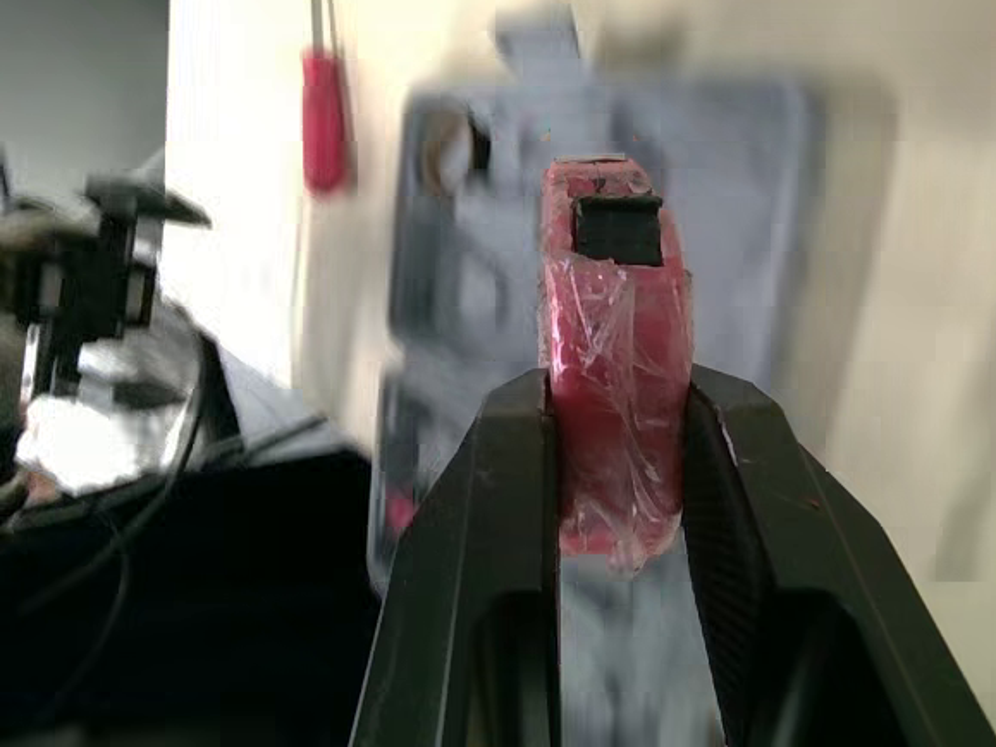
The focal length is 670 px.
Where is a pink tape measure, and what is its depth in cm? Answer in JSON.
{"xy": [616, 298], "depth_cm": 8.2}
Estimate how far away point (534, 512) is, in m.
0.06
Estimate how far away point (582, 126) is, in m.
0.24
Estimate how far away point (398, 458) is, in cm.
34.2
